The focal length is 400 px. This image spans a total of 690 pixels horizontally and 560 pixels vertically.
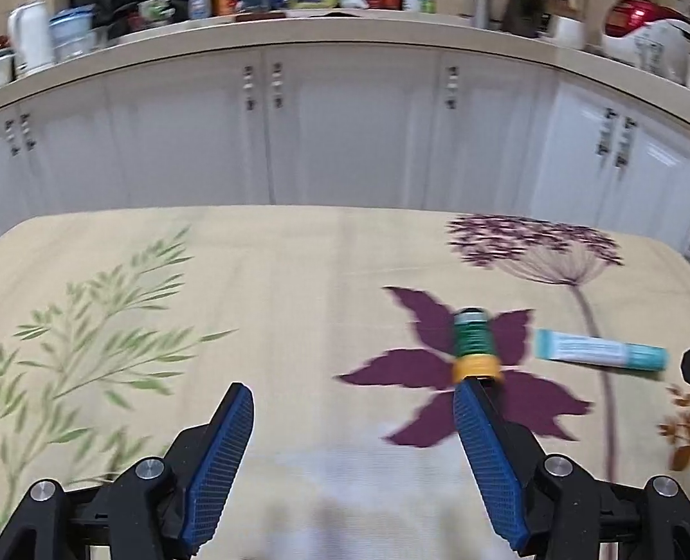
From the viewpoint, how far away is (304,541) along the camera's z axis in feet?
0.428

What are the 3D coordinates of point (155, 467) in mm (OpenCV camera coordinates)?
(-42, 41, 72)

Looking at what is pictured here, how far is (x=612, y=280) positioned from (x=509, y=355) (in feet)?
0.459

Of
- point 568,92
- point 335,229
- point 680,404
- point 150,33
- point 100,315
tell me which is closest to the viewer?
point 680,404

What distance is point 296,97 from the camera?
2.959 ft

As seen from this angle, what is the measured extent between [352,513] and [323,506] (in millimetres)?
12

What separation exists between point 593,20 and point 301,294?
1.434 meters

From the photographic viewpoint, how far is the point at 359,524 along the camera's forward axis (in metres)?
0.137

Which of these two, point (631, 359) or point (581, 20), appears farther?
point (581, 20)

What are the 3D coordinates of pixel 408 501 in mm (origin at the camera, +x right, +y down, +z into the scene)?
(26, 92, 145)

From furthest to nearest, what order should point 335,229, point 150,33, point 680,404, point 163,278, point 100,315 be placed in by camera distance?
point 150,33
point 335,229
point 163,278
point 100,315
point 680,404

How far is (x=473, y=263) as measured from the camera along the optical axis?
0.918 ft

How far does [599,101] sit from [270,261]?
2.922ft

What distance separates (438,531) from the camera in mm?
133

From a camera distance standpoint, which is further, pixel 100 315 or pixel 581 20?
pixel 581 20

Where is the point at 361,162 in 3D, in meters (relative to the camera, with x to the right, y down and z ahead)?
(0.043, -0.315, 1.030)

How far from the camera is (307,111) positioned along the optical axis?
0.927 meters

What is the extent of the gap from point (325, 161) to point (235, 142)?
24.5 cm

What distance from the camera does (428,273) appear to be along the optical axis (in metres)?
0.271

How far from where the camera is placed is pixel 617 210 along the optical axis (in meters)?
0.725

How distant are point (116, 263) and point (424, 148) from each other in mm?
902

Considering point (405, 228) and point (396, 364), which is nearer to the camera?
point (396, 364)

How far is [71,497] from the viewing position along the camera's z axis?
0.064m
